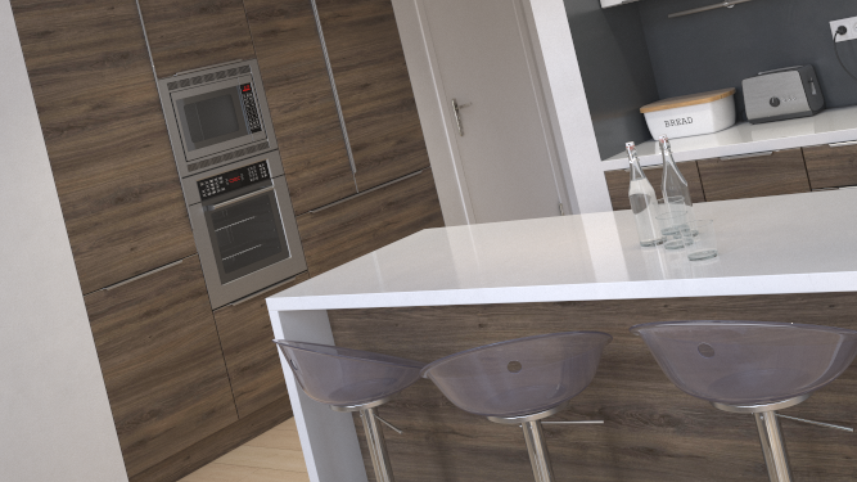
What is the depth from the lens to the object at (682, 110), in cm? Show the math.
Edges: (646, 123), (734, 106)
True span across the line of sight ≈ 38.1 cm
Span in pixels = √((734 − 646)² + (123 − 106)²) = 90 px
Focal length ≈ 1140 px
Distance = focal length × true span / span in pixels = 1140 × 38.1 / 90 = 482.6 cm
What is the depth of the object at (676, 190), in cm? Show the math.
Edges: (633, 144), (689, 259)
True span across the line of sight ≈ 30.9 cm
Span in pixels = √((689 − 633)² + (259 − 144)²) = 128 px
Distance = focal length × true span / span in pixels = 1140 × 30.9 / 128 = 275.2 cm
